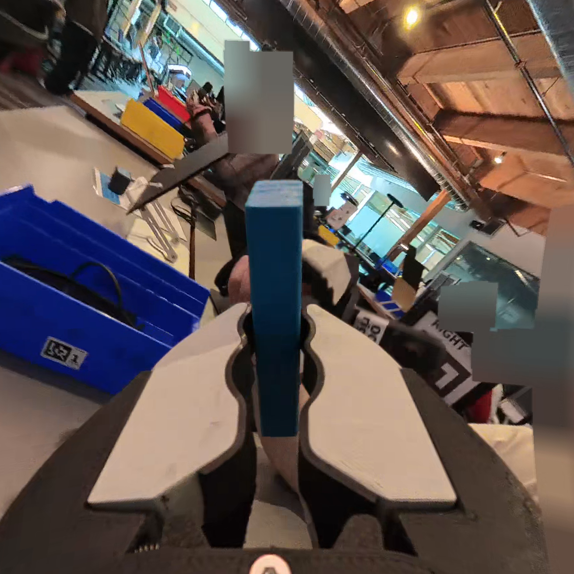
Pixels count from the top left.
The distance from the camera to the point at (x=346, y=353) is 3.9 in.
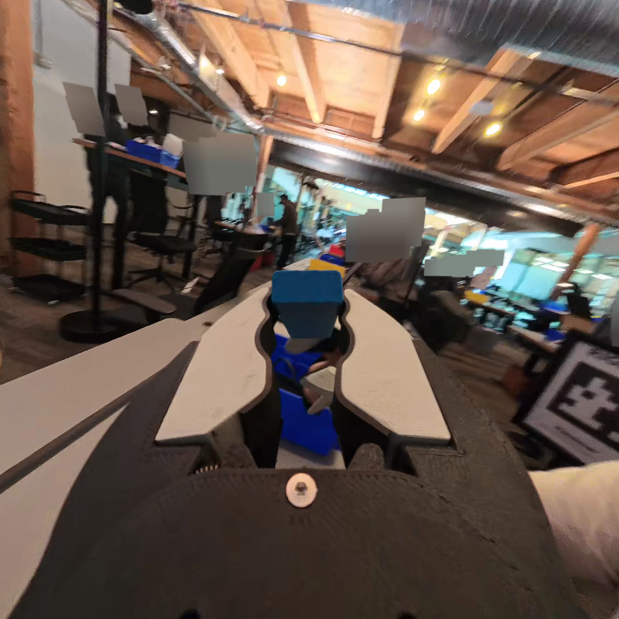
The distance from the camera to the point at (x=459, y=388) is 3.0 in.
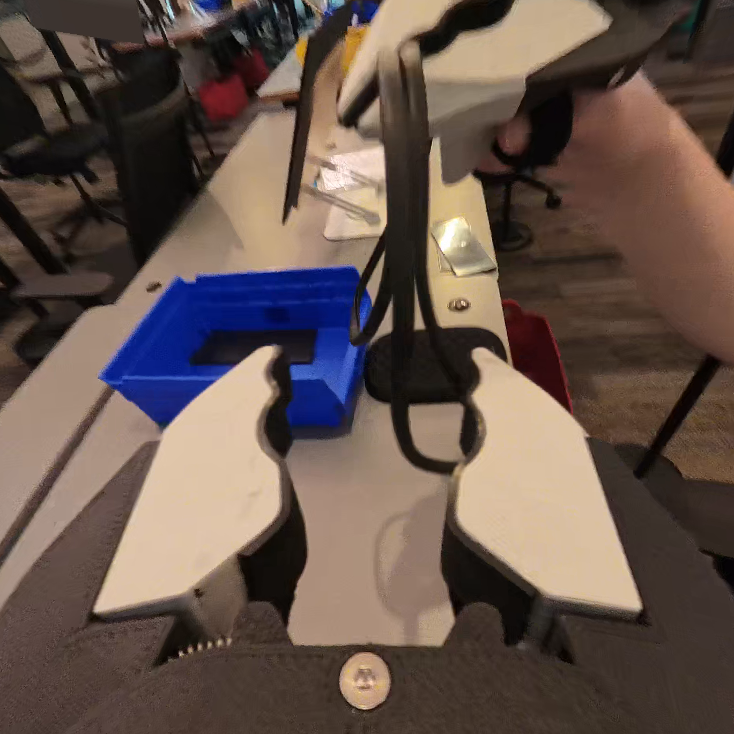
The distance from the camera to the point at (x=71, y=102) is 194.2 in.
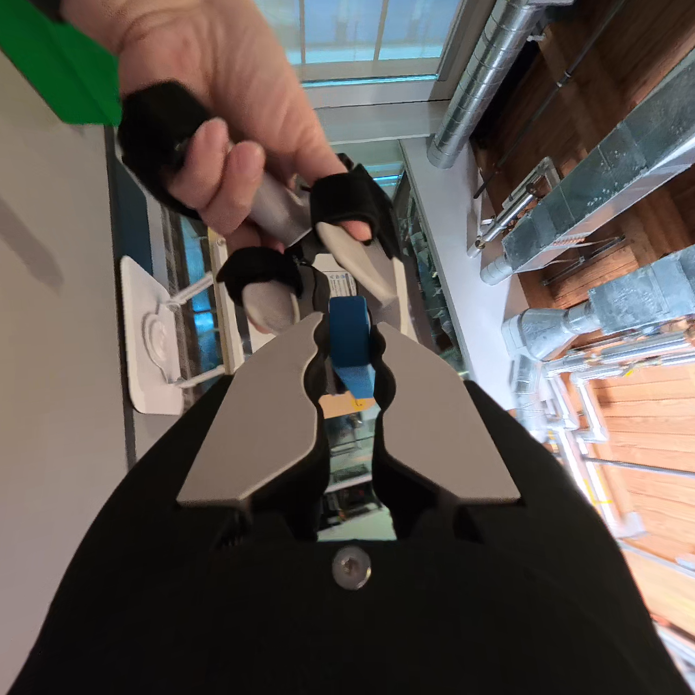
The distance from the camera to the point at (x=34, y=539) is 10.1 in.
